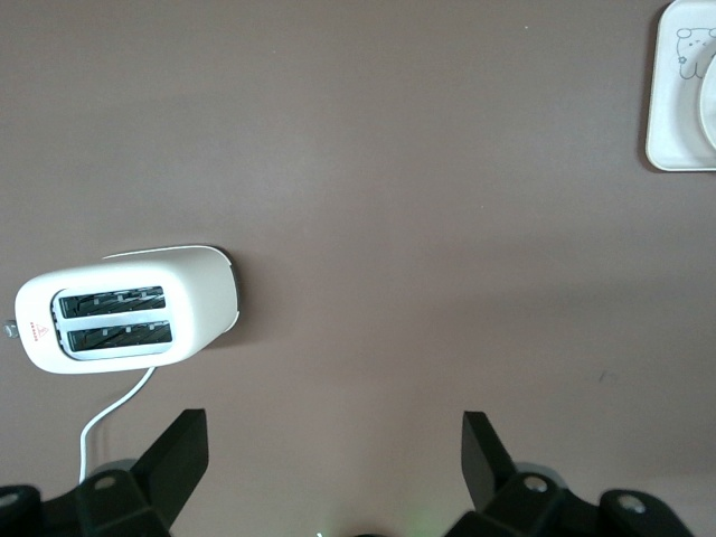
How far away does the spot at pixel (676, 241) sit from the point where this was shot?
1. 93.7 centimetres
2. 40.6 centimetres
3. 26.7 centimetres
4. 61.7 centimetres
Answer:
4.
Looking at this photo, what's the depth of the spot at pixel (610, 206)?
1. 61.4 centimetres
2. 93.2 centimetres
3. 215.0 centimetres
4. 141.6 centimetres
Answer:
1.
40 centimetres: is the spot at pixel (407, 383) farther than that from the camera?
1. No
2. Yes
Answer:
2.
For this image, determine the depth of the spot at pixel (495, 340).
1. 107.0 centimetres
2. 65.3 centimetres
Answer:
2.
Checking: how far is the spot at pixel (676, 241) from the spot at pixel (610, 206)?
1. 10.9 centimetres
2. 16.7 centimetres
Answer:
1.
What is the depth value of the spot at pixel (483, 311)?
1. 14.3 centimetres
2. 30.5 centimetres
3. 64.7 centimetres
Answer:
3.
